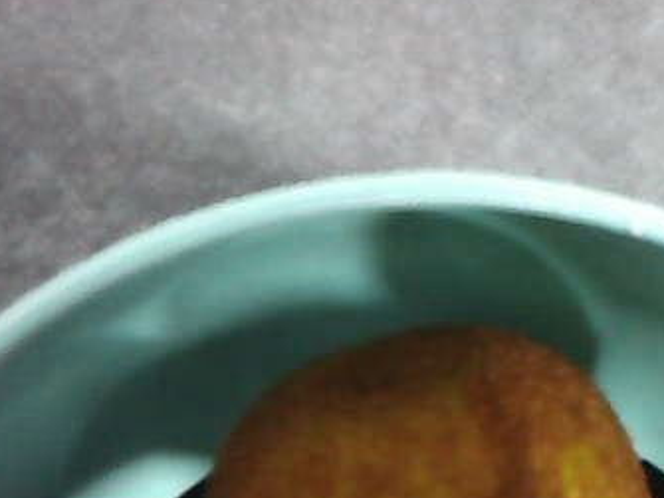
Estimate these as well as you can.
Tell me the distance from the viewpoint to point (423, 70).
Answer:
about 12.9cm
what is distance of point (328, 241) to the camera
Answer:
about 12.0cm
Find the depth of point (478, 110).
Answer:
about 13.0cm
